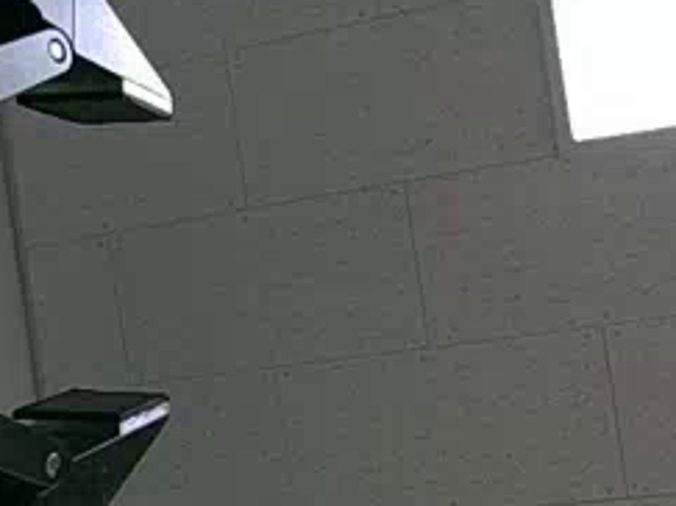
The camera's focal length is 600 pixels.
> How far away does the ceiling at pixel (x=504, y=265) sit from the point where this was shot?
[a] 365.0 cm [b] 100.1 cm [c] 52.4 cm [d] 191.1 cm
[b] 100.1 cm
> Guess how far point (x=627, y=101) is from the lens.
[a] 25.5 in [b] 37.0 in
[b] 37.0 in
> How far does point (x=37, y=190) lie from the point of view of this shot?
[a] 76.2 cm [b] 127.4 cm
[b] 127.4 cm
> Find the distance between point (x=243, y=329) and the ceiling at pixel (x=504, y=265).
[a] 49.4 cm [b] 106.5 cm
[a] 49.4 cm
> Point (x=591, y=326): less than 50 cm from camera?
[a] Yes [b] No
[b] No
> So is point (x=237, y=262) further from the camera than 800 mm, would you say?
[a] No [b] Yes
[b] Yes
